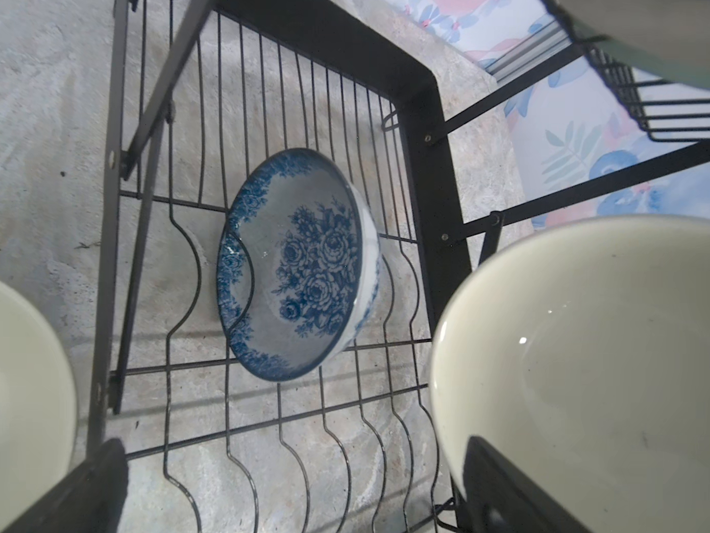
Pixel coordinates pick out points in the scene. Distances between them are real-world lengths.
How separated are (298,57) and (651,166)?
0.271 m

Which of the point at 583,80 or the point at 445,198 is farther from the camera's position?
the point at 583,80

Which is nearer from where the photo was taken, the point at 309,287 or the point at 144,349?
the point at 144,349

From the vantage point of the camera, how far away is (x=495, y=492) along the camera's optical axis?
0.087 metres

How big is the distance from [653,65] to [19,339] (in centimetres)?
22.7

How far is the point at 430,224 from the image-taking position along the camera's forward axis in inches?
13.83

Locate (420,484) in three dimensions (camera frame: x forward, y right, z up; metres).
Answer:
(0.323, 0.054, -0.181)

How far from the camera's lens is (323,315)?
21.5cm

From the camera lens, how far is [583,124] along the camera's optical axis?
651mm

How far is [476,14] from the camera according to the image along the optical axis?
0.581m

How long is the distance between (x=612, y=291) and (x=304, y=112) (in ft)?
0.841

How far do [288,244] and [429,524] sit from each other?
26.5cm

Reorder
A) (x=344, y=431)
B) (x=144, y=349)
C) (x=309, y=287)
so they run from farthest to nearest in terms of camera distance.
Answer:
(x=344, y=431)
(x=309, y=287)
(x=144, y=349)

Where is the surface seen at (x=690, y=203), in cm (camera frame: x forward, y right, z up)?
(57.2, 46.1, 8.5)

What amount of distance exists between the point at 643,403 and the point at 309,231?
17.3 centimetres

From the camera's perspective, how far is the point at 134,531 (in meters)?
0.164

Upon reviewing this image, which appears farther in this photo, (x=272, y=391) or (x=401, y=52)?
(x=401, y=52)

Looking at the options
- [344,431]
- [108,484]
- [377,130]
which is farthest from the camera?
[377,130]

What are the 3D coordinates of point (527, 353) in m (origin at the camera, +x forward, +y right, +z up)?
(0.168, 0.074, -0.036)

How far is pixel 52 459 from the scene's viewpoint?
0.106m

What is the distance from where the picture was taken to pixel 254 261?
22.5 centimetres

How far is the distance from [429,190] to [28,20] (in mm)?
327

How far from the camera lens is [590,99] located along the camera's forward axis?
0.644m
